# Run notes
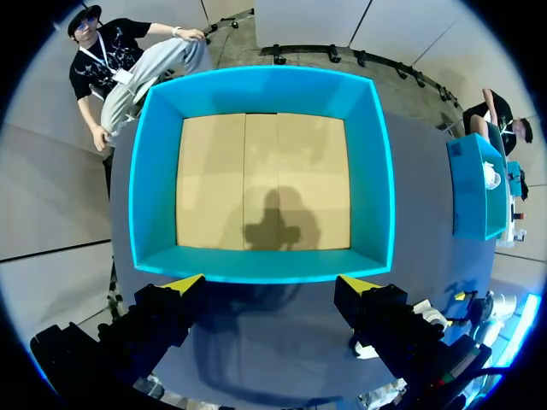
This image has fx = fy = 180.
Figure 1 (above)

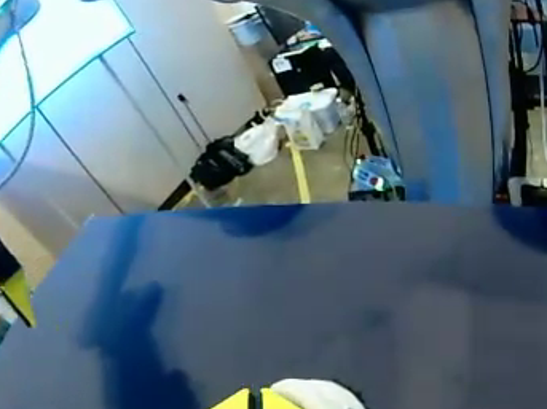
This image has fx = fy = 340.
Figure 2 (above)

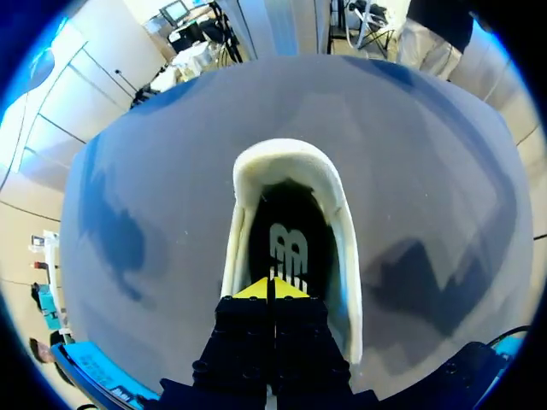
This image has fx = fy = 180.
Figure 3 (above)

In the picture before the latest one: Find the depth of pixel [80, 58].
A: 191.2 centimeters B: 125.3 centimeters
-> B: 125.3 centimeters
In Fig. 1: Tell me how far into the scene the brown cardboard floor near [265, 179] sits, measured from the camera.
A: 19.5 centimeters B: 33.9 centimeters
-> B: 33.9 centimeters
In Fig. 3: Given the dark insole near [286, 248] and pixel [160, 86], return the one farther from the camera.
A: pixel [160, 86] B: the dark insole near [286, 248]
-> A: pixel [160, 86]
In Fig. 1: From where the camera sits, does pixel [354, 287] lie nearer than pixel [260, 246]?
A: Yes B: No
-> A: Yes
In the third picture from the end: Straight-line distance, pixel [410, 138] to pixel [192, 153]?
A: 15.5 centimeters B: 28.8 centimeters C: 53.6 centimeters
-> C: 53.6 centimeters
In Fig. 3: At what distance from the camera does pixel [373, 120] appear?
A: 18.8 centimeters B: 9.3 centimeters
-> A: 18.8 centimeters
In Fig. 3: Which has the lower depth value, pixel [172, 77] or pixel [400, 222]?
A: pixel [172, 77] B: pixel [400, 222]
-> B: pixel [400, 222]
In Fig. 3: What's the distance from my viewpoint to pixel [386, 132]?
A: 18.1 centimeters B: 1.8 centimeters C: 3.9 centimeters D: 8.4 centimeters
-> A: 18.1 centimeters
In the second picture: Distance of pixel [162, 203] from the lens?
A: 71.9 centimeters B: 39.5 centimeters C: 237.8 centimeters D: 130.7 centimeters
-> C: 237.8 centimeters
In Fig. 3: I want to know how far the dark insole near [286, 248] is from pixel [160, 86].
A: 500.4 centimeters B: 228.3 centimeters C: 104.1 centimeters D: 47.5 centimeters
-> B: 228.3 centimeters
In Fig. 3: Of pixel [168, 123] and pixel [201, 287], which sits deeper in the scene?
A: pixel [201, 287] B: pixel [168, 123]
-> B: pixel [168, 123]
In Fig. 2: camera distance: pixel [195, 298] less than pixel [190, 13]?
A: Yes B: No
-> A: Yes
